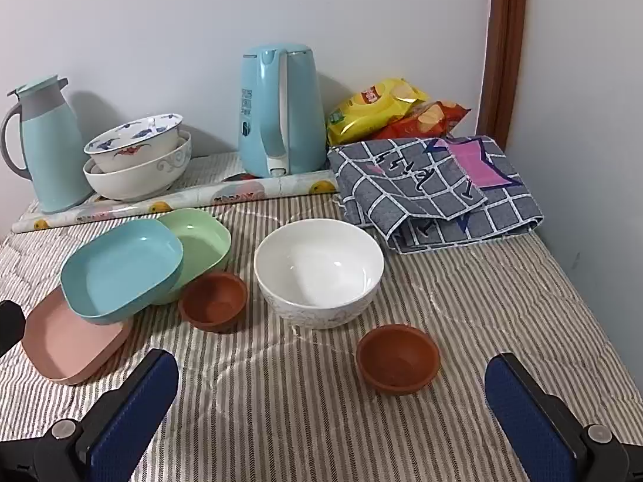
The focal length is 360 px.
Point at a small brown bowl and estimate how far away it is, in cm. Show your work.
Position in the image: (399, 358)
Endpoints: (355, 359), (440, 359)
Apparent size = 440 − 355 = 85 px
True size ≈ 7.3 cm
Depth = focal length × true size / apparent size = 360 × 7.3 / 85 = 30.9 cm
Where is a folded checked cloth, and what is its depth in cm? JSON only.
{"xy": [431, 191], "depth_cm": 47.0}
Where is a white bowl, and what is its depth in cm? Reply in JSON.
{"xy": [320, 270], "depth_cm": 38.3}
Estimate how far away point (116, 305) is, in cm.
32.6
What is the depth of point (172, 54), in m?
0.530
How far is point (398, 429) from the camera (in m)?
0.268
